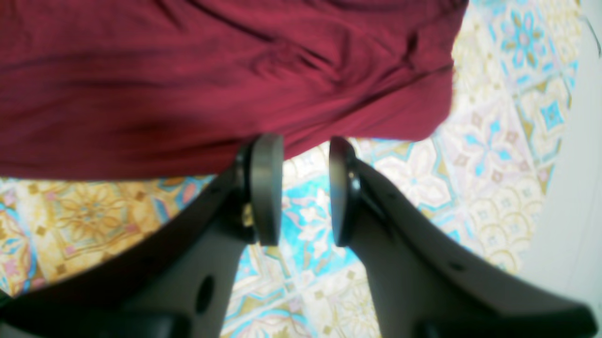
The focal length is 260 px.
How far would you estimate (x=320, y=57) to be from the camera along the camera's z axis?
0.24 m

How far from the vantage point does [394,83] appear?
0.814 ft

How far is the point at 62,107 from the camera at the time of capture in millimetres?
199

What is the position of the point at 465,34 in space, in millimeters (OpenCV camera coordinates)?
(170, -139, 264)

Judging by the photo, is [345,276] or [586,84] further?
[586,84]

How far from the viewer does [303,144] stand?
23.2 cm

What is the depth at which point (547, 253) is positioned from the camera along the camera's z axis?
0.888 feet

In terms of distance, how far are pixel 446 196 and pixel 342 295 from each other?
13.9 cm

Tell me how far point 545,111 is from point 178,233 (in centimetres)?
37.4

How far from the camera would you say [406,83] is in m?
0.25

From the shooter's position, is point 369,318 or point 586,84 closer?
point 369,318

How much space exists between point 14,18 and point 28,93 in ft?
0.20

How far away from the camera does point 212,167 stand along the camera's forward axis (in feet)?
0.71

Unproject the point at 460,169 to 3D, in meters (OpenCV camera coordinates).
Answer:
(0.159, 0.000, 0.257)

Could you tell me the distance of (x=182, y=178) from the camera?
8.36 inches

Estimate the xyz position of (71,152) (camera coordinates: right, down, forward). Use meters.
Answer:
(-0.177, -0.013, 0.198)

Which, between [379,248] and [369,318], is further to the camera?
[369,318]

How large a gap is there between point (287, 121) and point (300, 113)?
14mm

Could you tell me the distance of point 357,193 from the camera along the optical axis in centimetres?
8.6

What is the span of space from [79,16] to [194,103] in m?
0.11

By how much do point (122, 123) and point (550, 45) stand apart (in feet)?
1.45

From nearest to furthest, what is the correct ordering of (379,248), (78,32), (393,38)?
(379,248) < (78,32) < (393,38)

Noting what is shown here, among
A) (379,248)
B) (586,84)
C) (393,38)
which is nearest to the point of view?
(379,248)
